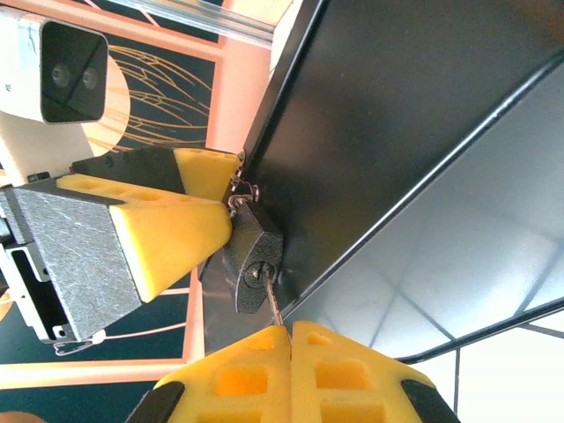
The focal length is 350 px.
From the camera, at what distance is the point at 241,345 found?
0.078 meters

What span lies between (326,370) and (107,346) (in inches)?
29.14

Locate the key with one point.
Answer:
[273, 304]

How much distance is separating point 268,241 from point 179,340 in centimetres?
67.9

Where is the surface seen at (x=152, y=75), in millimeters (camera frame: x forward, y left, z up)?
(733, 275, 297)

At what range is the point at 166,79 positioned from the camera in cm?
74.4

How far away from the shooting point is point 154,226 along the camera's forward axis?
11.5 cm

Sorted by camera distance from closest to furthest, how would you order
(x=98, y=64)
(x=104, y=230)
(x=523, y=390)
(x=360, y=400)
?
(x=360, y=400), (x=104, y=230), (x=98, y=64), (x=523, y=390)

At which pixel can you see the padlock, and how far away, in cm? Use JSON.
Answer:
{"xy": [254, 264], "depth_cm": 13.8}

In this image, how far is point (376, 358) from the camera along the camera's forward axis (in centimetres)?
7.0

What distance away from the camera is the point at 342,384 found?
0.235 feet

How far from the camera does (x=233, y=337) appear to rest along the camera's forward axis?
18.8 cm

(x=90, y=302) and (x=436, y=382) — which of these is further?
(x=436, y=382)

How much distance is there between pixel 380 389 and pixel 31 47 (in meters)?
0.175

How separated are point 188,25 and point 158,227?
31.11 inches

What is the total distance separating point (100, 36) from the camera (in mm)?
170

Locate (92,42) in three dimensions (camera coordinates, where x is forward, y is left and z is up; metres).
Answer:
(0.166, 0.091, 0.083)

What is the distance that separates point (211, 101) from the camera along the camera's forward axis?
0.776 m

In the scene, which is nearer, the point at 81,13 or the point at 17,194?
the point at 17,194
